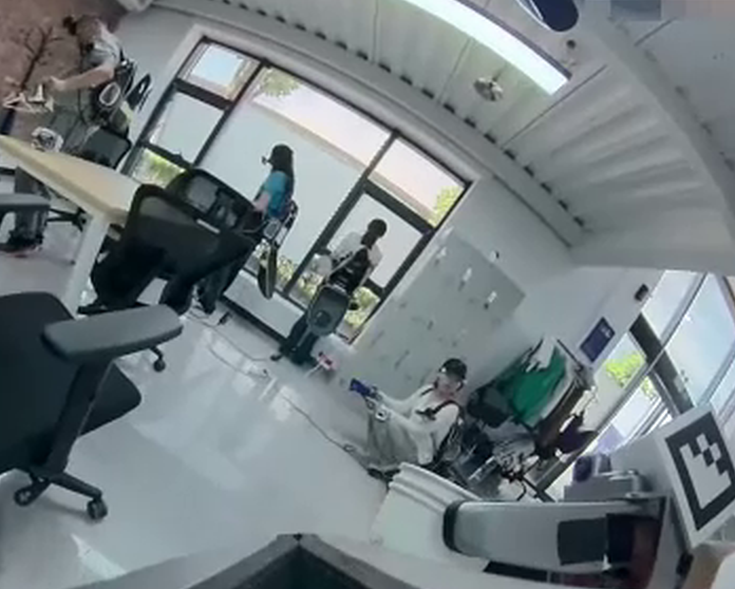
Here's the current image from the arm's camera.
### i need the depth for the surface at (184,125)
340.0 cm

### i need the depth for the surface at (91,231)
96.7 cm

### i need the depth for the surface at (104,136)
233.5 cm

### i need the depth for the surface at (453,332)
300.6 cm

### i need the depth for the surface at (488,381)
344.0 cm

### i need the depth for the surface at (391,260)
368.4 cm

